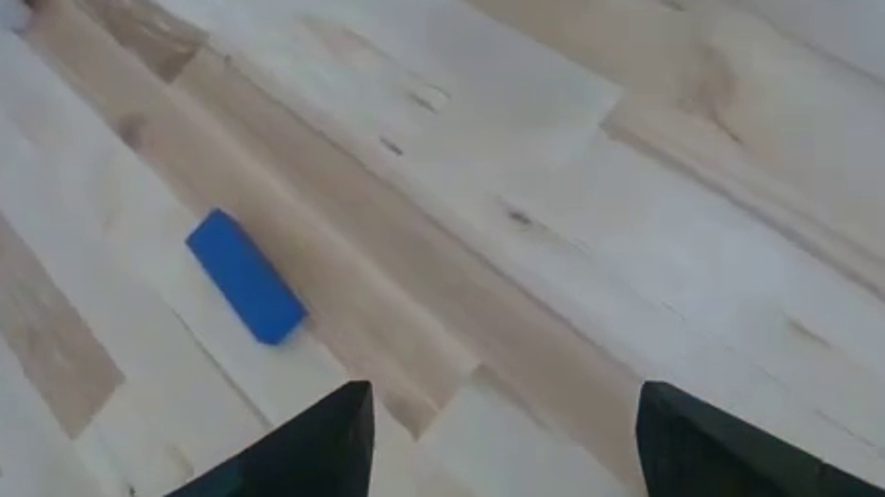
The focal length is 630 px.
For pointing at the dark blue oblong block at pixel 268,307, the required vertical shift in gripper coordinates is down.
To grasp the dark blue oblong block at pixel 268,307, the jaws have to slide left.
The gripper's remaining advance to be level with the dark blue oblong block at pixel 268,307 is 7.2 in.
